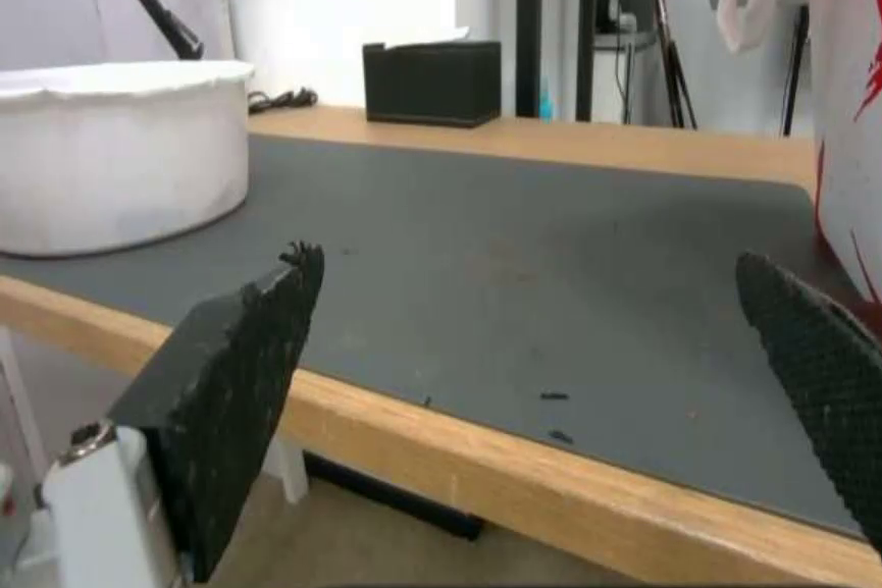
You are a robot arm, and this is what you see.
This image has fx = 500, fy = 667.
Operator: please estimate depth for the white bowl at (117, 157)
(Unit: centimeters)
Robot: Depth: 35.6 cm.
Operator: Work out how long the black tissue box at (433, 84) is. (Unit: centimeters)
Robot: Looks like 22.6 cm.
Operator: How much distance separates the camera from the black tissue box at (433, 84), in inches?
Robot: It's roughly 30.7 in from the lens.
